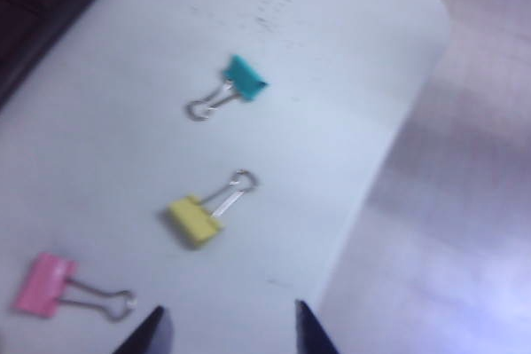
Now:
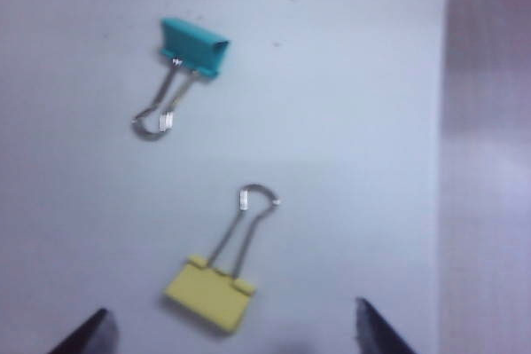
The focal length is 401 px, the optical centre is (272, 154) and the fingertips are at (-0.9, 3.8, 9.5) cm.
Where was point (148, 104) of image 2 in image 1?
[200, 98]
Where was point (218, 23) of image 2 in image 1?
[266, 71]
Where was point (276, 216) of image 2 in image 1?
[253, 193]
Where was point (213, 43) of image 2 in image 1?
[259, 80]
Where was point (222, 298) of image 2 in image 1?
[201, 225]
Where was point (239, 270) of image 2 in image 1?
[218, 214]
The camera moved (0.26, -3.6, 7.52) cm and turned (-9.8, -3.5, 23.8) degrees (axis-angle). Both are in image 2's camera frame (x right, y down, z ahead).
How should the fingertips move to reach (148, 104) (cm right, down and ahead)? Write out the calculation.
Same point in image 1: (200, 98)
Lens distortion: small
Corrected for the turn = (200, 98) rotated by (9.8, 3.5, -23.8) degrees = (191, 59)
Shift in y = 59 - 104 = -45 px
Pixels from centre = 59 - 154 = -95 px
Depth = (focal length · move down - pixels from centre · move ahead) / shift = (401 · (-3.6) - (-95) · 7.52) / (-45) = (-1443.6 - (-714.4)) / (-45) = -729.2 / (-45) = 16.2 cm
Right of the camera = (x - centre x) · depth / focal length = (148 - 272) · 16.2 / 401 = -5.0 cm
Down from the camera = (y - centre y) · depth / focal length = (104 - 154) · 16.2 / 401 = -2.0 cm
From the fingertips = (right, down, depth) - fingertips = (-5.0, -2.0, 16.2) - (-0.9, 3.8, 9.5) = (-4.1, -5.8, 6.7) cm
Would the fingertips close on that exact spot? no
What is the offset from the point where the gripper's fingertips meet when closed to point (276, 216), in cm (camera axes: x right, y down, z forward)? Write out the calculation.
Same point in image 1: (253, 193)
Lens distortion: small
Corrected for the turn = (253, 193) rotated by (9.8, 3.5, -23.8) degrees = (280, 125)
Shift in y = 125 - 216 = -91 px
Pixels from centre = 125 - 154 = -29 px
Depth = (focal length · move down - pixels from centre · move ahead) / shift = (401 · (-3.6) - (-29) · 7.52) / (-91) = (-1443.6 - (-218.08)) / (-91) = -1225.52 / (-91) = 13.5 cm
Right of the camera = (x - centre x) · depth / focal length = (276 - 272) · 13.5 / 401 = 0.1 cm
Down from the camera = (y - centre y) · depth / focal length = (216 - 154) · 13.5 / 401 = 2.1 cm
From the fingertips = (right, down, depth) - fingertips = (0.1, 2.1, 13.5) - (-0.9, 3.8, 9.5) = (1.0, -1.7, 4.0) cm
Would the fingertips close on that exact spot? no
